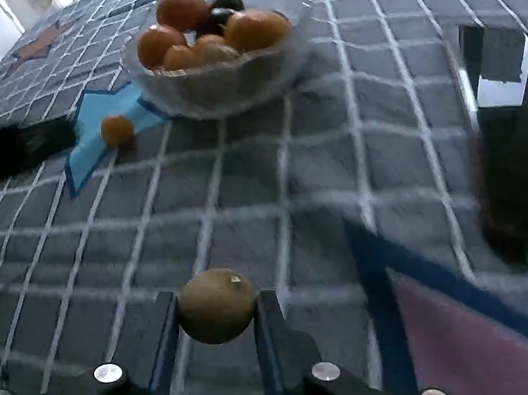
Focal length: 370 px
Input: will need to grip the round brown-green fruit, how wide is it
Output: 2.3 centimeters.
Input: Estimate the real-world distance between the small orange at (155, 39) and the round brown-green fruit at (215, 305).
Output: 18.0 centimeters.
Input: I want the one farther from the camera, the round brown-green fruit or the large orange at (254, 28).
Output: The large orange.
